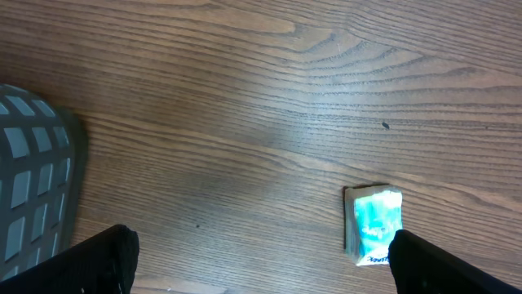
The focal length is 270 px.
[request] how far sideways is the grey basket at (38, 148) from the tool tip
(Unit: m)
[reply] left 0.151
[request] how far sideways is the teal plastic packet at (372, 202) from the tool tip
(Unit: m)
[reply] right 0.104
[request] how far in front of the tool tip is the grey basket, along the approach
(Unit: m) Just the number.
[reply] 0.088
[request] How far does the hand have to reach forward to get level with the teal plastic packet in m? Just the number.
[reply] 0.131
